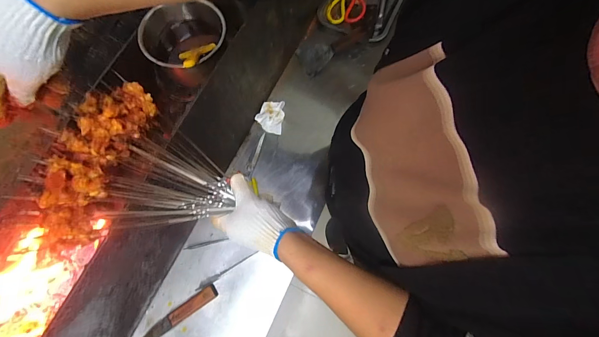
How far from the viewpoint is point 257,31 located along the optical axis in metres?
0.609

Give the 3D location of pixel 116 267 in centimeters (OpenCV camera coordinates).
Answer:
(-30.4, 16.5, 50.1)

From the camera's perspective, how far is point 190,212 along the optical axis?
0.457 m

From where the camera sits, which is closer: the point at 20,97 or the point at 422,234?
the point at 422,234

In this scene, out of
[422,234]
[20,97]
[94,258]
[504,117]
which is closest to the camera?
[422,234]

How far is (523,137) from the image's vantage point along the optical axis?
15.91 inches

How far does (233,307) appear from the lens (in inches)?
25.90

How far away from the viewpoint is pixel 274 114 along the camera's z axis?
769 mm

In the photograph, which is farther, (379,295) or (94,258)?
(94,258)

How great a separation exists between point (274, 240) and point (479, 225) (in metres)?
0.246

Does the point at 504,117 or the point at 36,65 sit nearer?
the point at 36,65

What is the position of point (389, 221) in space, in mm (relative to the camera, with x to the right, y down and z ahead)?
(94, 56, 316)

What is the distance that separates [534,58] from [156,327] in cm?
80.9

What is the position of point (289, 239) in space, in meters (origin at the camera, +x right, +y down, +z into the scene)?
(-0.013, 0.093, 0.393)

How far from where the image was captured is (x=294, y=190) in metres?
0.715

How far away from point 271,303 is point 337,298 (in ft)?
1.053

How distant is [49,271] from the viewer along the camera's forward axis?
53.0cm

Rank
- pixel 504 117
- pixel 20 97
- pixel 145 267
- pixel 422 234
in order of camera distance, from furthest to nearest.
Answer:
pixel 145 267 → pixel 504 117 → pixel 20 97 → pixel 422 234

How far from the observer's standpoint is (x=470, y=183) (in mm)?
224

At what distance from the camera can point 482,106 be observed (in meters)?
0.411

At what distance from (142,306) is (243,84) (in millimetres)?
526

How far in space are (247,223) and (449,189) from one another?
10.37 inches

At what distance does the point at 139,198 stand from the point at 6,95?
0.656 feet
